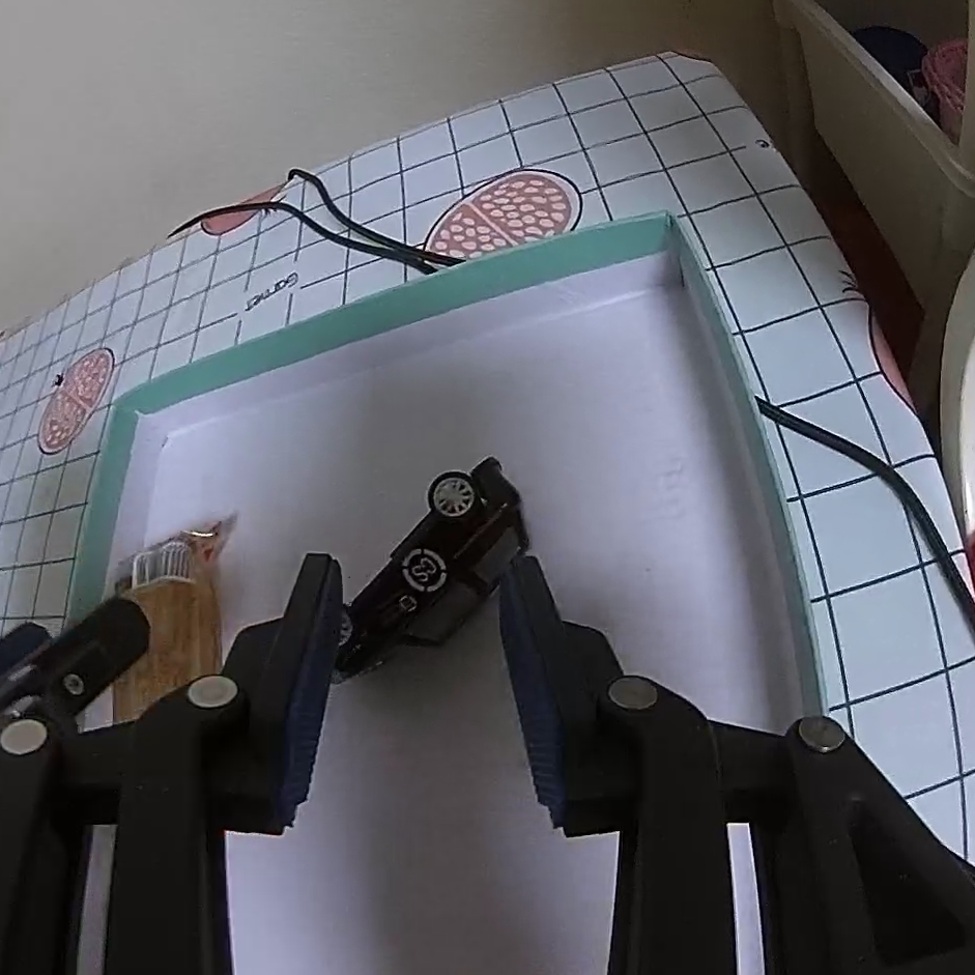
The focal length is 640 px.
how long the black toy car is? About 6.3 cm.
Estimate the black toy car's real width, not how big it looks in the image. About 2.5 cm.
How far into the scene is the black toy car, counting from the camera? About 15.1 cm.
